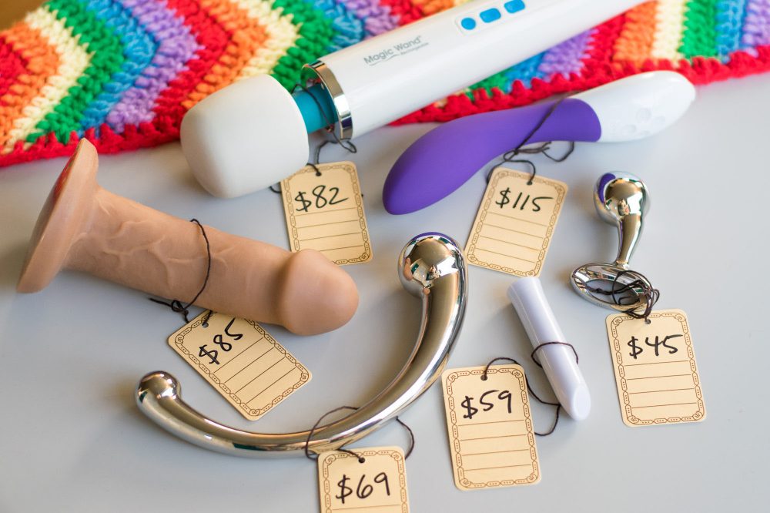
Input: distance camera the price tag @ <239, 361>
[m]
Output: Roughly 0.617 m from the viewpoint.
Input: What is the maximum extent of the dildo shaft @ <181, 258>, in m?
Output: I'd guess 0.176 m.
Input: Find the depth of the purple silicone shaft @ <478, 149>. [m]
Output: That's 0.653 m.
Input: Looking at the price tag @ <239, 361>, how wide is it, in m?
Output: 0.042 m
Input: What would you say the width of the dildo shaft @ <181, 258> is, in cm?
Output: Just about 4.1 cm.
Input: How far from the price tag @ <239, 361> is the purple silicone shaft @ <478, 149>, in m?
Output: The distance is about 0.183 m.
